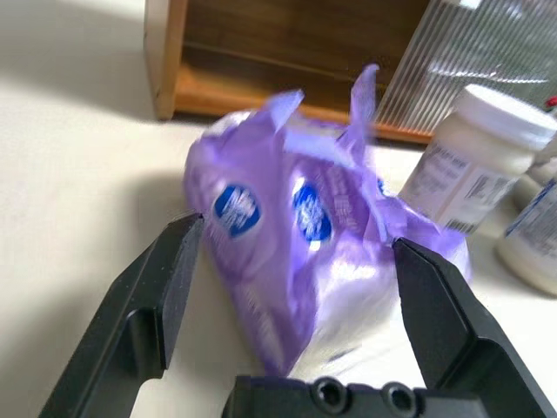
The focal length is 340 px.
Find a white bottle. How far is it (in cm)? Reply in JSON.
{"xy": [486, 143], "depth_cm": 17.8}
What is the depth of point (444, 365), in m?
0.078
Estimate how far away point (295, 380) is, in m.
0.064
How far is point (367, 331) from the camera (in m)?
0.122
